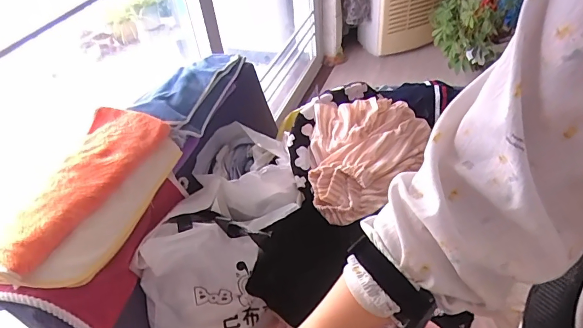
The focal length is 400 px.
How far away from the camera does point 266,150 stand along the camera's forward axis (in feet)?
3.003

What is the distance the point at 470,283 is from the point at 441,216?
0.068m

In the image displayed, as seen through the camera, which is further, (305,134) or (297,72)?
(297,72)

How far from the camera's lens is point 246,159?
37.37 inches

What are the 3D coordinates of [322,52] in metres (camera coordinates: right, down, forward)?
(0.165, -0.595, 2.156)

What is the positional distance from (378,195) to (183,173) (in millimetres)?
413

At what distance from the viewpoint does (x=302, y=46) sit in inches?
77.03

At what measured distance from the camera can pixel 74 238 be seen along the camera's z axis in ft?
2.109

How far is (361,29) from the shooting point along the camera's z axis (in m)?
2.161

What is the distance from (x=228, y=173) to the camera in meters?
0.912

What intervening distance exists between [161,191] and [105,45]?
214.9 centimetres

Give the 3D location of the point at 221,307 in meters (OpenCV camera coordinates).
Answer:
(-0.132, 0.272, 0.764)

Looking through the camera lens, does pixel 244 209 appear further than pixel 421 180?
Yes

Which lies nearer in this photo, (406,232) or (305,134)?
(406,232)

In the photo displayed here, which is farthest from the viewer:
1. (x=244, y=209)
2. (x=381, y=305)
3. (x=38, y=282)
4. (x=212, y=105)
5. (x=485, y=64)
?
(x=485, y=64)

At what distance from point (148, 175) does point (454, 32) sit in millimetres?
1641

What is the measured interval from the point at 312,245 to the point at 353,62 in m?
1.668

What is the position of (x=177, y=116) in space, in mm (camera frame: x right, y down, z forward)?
(-234, -99, 831)

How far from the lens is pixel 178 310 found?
75.0 centimetres

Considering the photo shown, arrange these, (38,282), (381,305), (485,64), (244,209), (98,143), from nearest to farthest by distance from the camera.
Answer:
1. (381,305)
2. (38,282)
3. (98,143)
4. (244,209)
5. (485,64)

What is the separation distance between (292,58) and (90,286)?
1487 mm

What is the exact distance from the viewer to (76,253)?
639mm

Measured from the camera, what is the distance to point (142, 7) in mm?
2451
